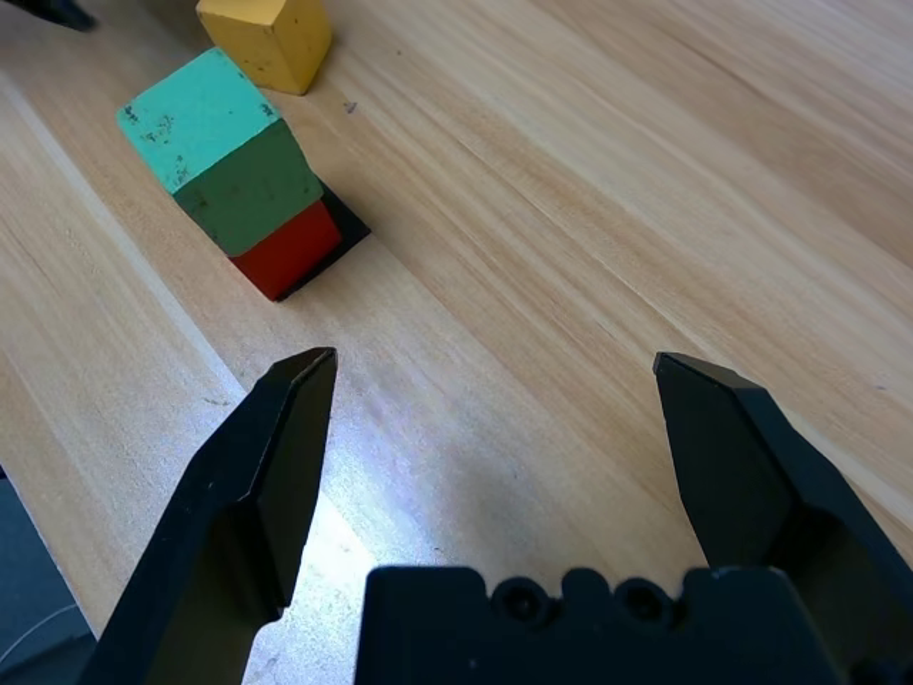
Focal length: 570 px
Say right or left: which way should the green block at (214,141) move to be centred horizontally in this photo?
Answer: right
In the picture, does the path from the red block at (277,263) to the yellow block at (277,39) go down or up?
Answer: up
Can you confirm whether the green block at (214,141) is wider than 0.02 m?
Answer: yes
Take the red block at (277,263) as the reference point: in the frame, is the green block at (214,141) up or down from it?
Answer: up
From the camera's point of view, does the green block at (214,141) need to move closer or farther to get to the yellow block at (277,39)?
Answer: farther
